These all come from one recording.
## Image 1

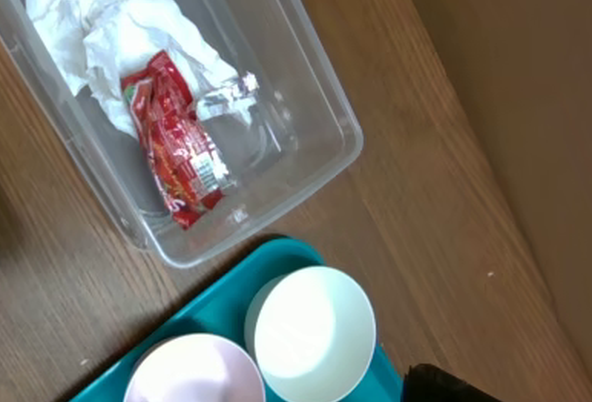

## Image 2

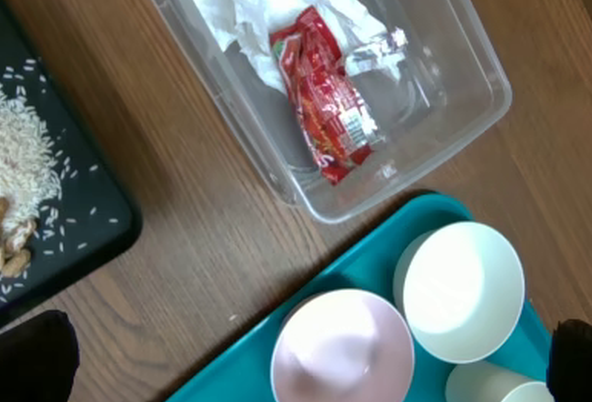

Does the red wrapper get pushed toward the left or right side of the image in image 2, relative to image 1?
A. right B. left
A
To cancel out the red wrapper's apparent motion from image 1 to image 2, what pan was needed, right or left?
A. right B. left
A
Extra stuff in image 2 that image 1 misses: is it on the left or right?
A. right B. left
B
